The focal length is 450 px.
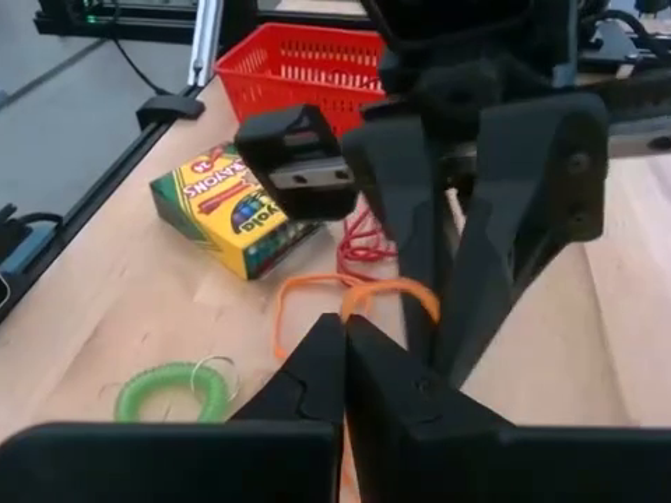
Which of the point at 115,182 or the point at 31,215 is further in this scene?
the point at 115,182

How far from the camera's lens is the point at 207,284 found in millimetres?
272

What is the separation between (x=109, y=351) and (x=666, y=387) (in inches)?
11.21

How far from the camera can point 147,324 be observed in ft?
0.817

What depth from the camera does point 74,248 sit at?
29.1 centimetres

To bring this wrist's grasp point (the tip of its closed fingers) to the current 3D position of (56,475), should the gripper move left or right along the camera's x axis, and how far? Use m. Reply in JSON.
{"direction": "left", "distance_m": 0.024}

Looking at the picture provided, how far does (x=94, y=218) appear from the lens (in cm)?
31.2

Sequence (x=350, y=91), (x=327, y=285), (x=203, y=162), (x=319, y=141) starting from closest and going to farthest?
(x=319, y=141) → (x=327, y=285) → (x=203, y=162) → (x=350, y=91)

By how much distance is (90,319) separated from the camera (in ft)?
0.823

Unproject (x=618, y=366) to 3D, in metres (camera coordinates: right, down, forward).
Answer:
(0.144, 0.059, 0.240)

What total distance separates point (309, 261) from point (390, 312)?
6.1 cm

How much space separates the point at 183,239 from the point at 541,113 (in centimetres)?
23.8

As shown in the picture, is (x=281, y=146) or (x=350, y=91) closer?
(x=281, y=146)

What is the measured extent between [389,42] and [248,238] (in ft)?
0.466

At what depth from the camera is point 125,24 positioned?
55.0 cm

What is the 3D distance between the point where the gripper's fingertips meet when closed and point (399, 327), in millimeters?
150

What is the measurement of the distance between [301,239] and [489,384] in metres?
0.140

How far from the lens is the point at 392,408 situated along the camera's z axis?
6.4cm

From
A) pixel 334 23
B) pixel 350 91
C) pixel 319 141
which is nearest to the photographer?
pixel 319 141

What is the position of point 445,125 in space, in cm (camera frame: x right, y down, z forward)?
(3.6, -4.2, 15.3)

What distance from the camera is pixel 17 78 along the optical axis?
197.9 centimetres

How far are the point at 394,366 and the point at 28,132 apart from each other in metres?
2.076

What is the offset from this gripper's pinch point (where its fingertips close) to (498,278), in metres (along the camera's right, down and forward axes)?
(0.040, -0.012, 0.013)

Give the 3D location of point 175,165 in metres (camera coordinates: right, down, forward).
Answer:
(-0.130, -0.070, 0.360)

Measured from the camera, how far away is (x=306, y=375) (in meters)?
0.073

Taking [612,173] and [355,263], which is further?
[612,173]

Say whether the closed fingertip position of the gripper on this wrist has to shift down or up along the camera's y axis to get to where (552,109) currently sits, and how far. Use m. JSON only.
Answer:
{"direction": "up", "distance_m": 0.056}
